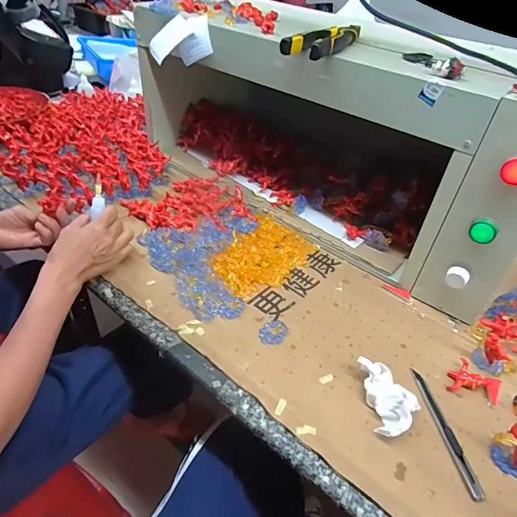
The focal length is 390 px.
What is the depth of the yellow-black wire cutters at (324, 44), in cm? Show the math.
Opposite edges: (280, 52), (359, 36)
True size parallel to the image plane: about 10.3 cm
Apparent size = sqrt((359 - 280)^2 + (52 - 36)^2) = 81 px
Distance = focal length * true size / apparent size = 390 * 10.3 / 81 = 49.6 cm
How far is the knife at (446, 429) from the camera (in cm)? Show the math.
Opposite edges: (415, 370), (481, 501)
True size parallel to the image plane: about 15.1 cm
Apparent size = sqrt((481 - 415)^2 + (501 - 370)^2) = 147 px
Distance = focal length * true size / apparent size = 390 * 15.1 / 147 = 40.1 cm
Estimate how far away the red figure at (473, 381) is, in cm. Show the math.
Opposite edges: (447, 371), (500, 389)
True size parallel to the image plane: about 6.4 cm
Apparent size = sqrt((500 - 447)^2 + (389 - 371)^2) = 56 px
Distance = focal length * true size / apparent size = 390 * 6.4 / 56 = 44.6 cm
